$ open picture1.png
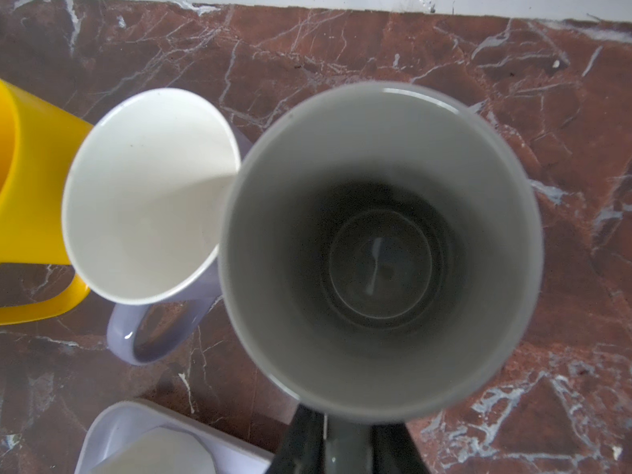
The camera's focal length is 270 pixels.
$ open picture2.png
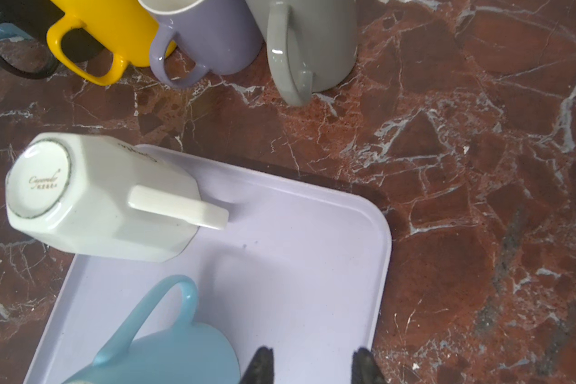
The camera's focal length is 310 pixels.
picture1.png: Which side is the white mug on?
left
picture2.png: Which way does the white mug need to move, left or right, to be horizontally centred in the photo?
right
